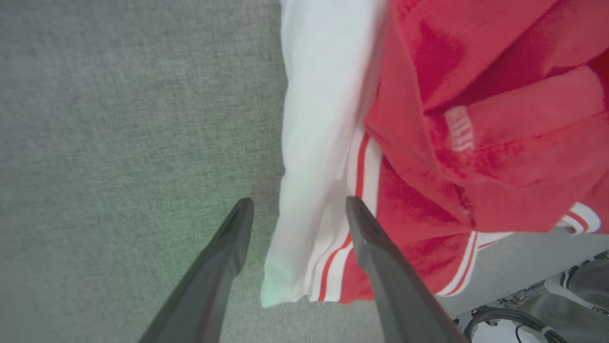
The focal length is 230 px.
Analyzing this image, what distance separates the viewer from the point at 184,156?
99mm

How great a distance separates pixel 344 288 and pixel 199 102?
118 millimetres

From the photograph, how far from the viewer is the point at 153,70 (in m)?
0.089

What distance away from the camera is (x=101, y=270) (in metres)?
0.100

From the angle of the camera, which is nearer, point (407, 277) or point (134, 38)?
point (407, 277)

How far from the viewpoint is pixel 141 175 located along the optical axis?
9.6cm

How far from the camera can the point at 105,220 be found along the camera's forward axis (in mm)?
96

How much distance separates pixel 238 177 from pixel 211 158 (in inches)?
0.58

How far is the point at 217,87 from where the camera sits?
95 mm

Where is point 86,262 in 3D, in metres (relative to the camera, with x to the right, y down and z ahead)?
(-0.097, 0.044, 0.098)

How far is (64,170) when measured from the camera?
88mm

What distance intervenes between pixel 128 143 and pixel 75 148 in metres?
0.020

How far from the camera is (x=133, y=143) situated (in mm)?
93

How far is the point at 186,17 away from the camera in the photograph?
0.088m

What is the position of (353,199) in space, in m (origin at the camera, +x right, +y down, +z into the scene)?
(0.020, 0.015, 0.095)

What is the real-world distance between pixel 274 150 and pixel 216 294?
0.062 meters

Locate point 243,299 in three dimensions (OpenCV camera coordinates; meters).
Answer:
(-0.033, 0.075, 0.126)

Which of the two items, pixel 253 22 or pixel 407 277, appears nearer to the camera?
pixel 407 277

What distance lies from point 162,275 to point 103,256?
0.088ft

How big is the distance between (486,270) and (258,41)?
0.224 metres
